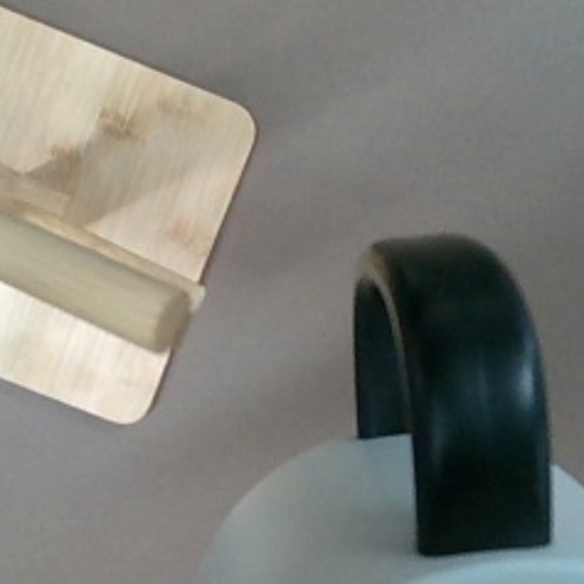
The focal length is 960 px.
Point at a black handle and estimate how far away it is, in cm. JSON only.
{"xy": [447, 360], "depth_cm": 11.6}
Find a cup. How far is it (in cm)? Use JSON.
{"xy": [415, 550], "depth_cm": 12.2}
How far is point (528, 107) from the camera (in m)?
0.455
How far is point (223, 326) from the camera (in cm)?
46.9
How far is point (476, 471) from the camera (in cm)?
11.4
